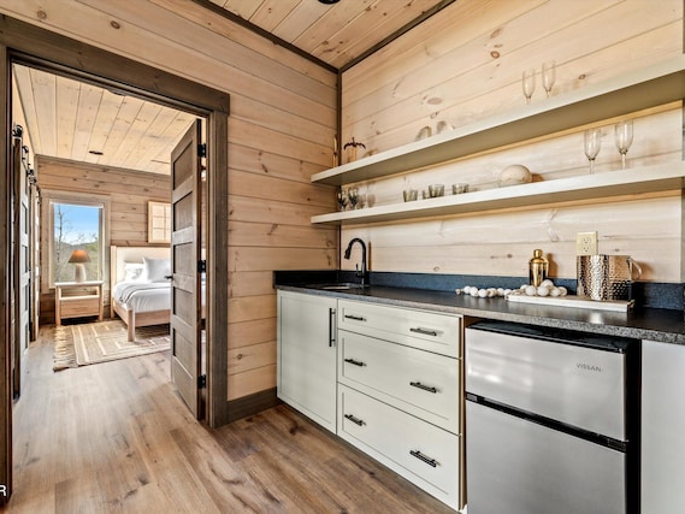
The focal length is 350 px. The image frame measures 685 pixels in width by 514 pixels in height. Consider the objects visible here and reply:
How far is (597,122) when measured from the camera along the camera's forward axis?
1.58 meters

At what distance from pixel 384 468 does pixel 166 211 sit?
613 centimetres

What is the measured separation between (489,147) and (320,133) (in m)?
1.38

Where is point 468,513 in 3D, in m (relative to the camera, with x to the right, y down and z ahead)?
(0.50, 1.01, 1.36)

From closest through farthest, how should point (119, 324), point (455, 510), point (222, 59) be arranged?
point (455, 510), point (222, 59), point (119, 324)

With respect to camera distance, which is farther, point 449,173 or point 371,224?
point 371,224

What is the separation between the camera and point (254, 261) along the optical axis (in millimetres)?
2405

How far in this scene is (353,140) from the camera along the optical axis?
9.16ft

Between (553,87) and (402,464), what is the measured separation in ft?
6.44

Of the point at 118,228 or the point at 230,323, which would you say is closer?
the point at 230,323

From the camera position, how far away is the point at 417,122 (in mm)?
2323

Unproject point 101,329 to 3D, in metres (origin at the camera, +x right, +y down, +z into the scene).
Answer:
(-3.51, 1.05, 4.98)

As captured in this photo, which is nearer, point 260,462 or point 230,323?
point 260,462

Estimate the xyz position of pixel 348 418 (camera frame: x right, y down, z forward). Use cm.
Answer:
(3, 89, 190)

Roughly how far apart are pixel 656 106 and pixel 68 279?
733cm

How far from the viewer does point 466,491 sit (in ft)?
4.61

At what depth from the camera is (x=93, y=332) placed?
4.76m

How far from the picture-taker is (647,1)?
4.78 ft

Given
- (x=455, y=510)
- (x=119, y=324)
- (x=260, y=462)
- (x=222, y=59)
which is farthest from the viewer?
(x=119, y=324)

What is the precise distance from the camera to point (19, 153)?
2.87 meters

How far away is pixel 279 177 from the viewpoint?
2545 millimetres

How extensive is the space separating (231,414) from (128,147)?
4187mm

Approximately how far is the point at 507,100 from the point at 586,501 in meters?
1.80
